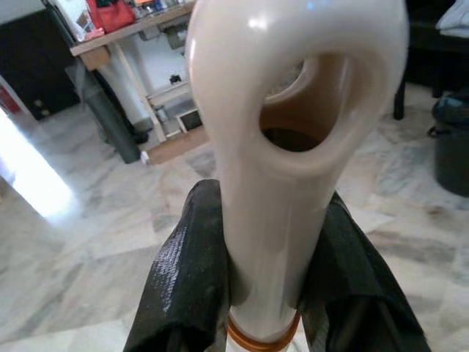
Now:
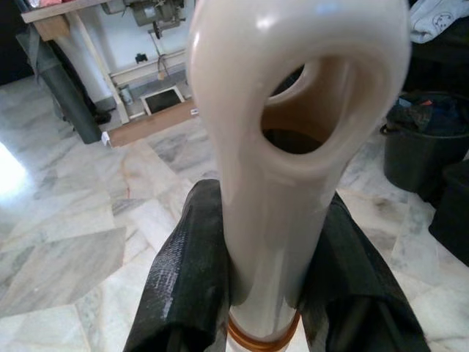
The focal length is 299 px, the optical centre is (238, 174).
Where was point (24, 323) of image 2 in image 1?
[76, 338]
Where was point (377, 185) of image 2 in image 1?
[428, 191]
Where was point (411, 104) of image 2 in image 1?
[463, 103]
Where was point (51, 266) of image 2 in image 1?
[98, 282]
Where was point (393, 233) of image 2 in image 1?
[451, 244]
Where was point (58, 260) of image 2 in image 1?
[104, 277]
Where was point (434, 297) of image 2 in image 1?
out of view
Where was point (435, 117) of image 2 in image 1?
out of view
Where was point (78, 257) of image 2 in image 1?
[123, 274]
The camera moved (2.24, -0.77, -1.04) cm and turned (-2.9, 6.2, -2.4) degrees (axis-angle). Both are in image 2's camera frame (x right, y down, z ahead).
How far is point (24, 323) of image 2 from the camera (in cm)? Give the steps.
Match in image 1: (76, 338)
Lens distortion: small
Without the rotation = (76, 338) rotated by (2.9, -6.2, 2.4) degrees = (30, 321)
Disparity in x = 30 - 24 = 6 px, too small to triangulate
Depth by eye ~ 94.2 cm
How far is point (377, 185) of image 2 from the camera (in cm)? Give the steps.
Match in image 1: (428, 191)
Lens distortion: small
Without the rotation = (428, 191) rotated by (2.9, -6.2, 2.4) degrees = (385, 182)
Disparity in x = 385 - 377 = 8 px, too small to triangulate
Depth by eye ~ 110.3 cm
